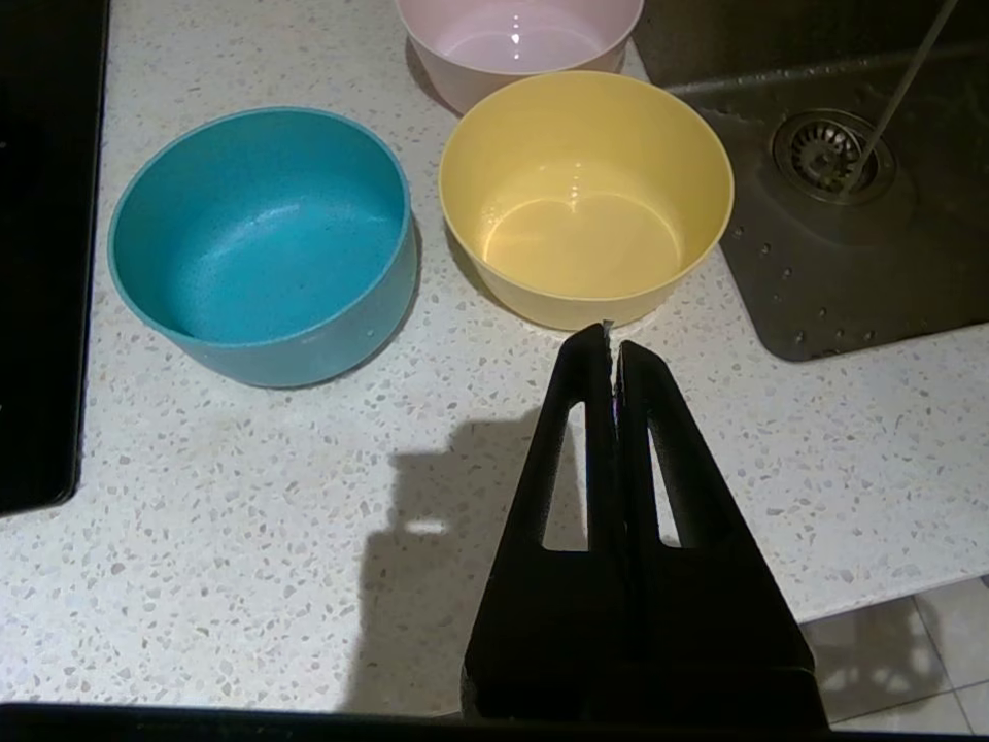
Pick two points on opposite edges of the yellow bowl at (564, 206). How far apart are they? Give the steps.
True size ≈ 12.1 cm
Endpoints: (475, 263), (702, 120)
Apparent size = √((702 − 475)² + (263 − 120)²) = 268 px
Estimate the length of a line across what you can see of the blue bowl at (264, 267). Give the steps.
True size ≈ 11.9 cm
Endpoints: (243, 112), (281, 386)
Apparent size = √((281 − 243)² + (386 − 112)²) = 277 px
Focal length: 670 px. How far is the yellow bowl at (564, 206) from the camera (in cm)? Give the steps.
Depth = focal length × true size ÷ apparent size = 670 × 12.1 ÷ 268 = 30.2 cm
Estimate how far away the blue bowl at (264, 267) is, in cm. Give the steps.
Depth = focal length × true size ÷ apparent size = 670 × 11.9 ÷ 277 = 28.8 cm
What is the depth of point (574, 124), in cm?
32.8
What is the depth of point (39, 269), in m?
0.305
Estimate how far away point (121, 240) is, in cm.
25.8
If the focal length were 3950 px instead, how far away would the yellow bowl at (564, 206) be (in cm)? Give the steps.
Depth = focal length × true size ÷ apparent size = 3950 × 12.1 ÷ 268 = 178.3 cm
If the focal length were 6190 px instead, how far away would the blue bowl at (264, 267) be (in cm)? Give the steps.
Depth = focal length × true size ÷ apparent size = 6190 × 11.9 ÷ 277 = 265.9 cm
